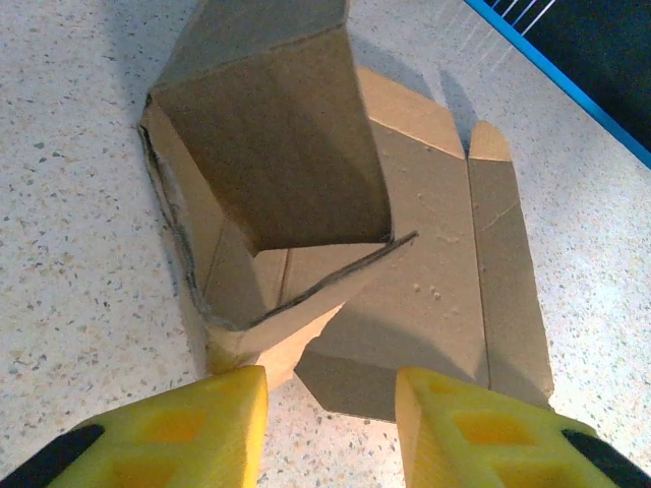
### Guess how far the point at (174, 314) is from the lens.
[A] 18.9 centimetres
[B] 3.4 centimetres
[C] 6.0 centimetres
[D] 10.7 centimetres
A

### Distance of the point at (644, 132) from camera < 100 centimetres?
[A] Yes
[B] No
A

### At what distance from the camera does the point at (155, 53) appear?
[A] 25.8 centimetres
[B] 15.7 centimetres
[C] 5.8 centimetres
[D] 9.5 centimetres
A

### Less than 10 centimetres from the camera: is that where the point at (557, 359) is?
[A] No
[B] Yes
A

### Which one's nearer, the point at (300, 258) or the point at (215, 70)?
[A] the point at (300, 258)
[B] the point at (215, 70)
B

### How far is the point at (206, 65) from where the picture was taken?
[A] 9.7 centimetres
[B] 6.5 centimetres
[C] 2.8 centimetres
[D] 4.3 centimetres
B

